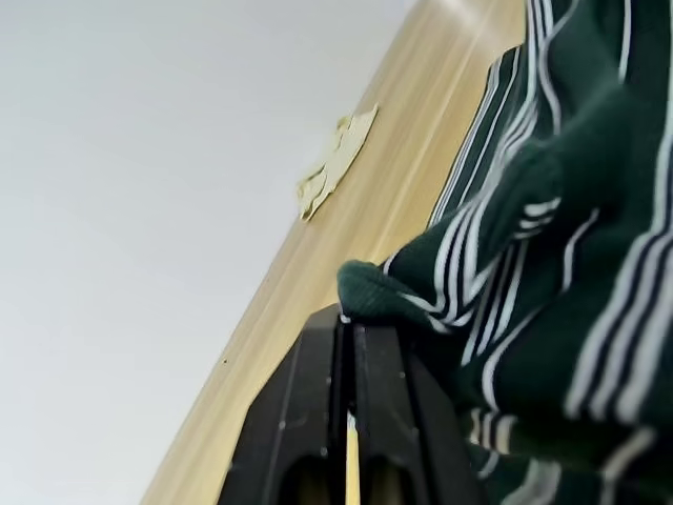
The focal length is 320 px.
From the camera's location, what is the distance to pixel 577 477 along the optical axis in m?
0.089

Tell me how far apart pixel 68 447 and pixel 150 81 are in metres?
0.557

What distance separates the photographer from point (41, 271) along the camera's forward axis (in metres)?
0.439

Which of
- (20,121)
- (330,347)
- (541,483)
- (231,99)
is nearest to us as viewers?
(330,347)

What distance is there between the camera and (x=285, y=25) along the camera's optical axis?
0.571 meters

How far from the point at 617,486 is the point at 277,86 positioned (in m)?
0.651

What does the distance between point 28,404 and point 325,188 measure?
527mm

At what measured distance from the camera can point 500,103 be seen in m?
0.224

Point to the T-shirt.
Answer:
[547, 263]

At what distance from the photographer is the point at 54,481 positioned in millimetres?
445

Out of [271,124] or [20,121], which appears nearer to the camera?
[20,121]

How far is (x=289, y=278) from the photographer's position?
47.4 centimetres

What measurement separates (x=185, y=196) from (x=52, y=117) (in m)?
0.192

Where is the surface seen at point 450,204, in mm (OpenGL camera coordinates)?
(79, 49, -228)

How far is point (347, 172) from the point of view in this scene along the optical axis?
1.594 ft

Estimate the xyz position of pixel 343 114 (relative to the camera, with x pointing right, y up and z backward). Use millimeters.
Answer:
(5, 308, -619)

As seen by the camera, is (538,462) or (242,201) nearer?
(538,462)

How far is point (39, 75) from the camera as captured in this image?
0.428 meters
